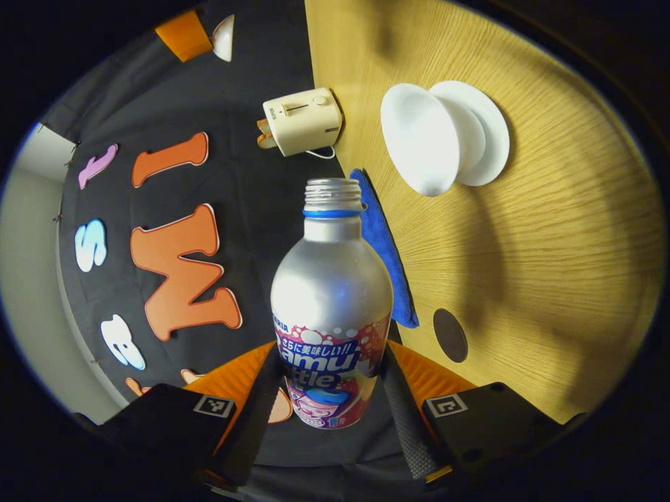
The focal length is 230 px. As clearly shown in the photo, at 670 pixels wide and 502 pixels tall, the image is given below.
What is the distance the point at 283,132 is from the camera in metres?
0.397

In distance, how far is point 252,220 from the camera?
0.570m

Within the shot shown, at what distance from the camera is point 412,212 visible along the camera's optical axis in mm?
290

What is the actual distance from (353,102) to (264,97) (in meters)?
0.341

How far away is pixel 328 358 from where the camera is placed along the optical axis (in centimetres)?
8.9

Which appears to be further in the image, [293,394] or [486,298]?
[486,298]

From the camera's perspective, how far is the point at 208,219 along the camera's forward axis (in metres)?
0.544

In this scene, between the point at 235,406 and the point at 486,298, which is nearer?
the point at 235,406

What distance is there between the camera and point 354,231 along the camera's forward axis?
0.097 m

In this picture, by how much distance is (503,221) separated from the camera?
13.3 cm

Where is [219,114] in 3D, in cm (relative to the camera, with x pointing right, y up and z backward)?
(-32.6, 44.9, -46.3)

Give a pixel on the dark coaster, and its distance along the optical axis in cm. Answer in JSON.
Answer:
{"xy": [449, 335], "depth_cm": 26.0}

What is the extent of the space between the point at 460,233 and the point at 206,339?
0.606m

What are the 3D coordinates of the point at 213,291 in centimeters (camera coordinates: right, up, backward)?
(-30.9, -11.8, -50.3)

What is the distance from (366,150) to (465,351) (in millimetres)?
391

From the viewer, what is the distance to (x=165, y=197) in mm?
538

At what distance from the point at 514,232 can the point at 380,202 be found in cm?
28.3

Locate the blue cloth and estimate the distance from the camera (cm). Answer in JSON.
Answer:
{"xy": [388, 254], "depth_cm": 39.7}
